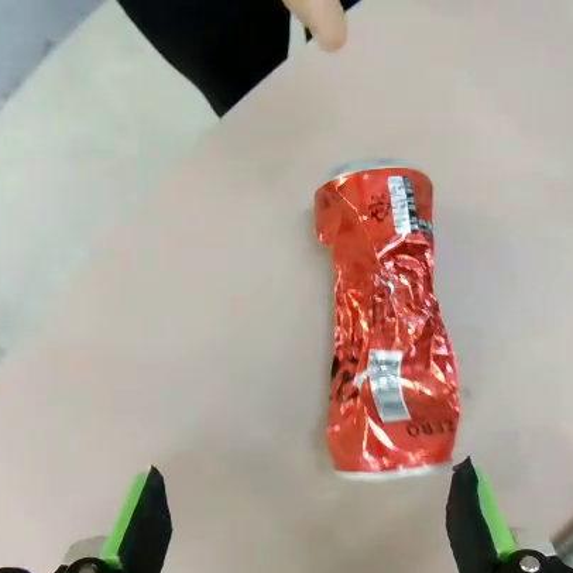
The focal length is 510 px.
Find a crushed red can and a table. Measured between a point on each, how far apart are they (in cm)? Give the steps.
Crushed red can: at (388, 326), depth ≈ 19.5 cm
Table: at (147, 409), depth ≈ 25.3 cm
Offset in the image plane ≈ 11.6 cm
Depth offset = 25.3 − 19.5 = 5.8 cm
Straight-line distance = √(offset in the image plane² + depth offset²) = √(11.6² + 5.8²) = 13.0 cm
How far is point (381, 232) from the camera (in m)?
0.19
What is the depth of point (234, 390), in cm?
24.6
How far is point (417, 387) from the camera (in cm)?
19.3
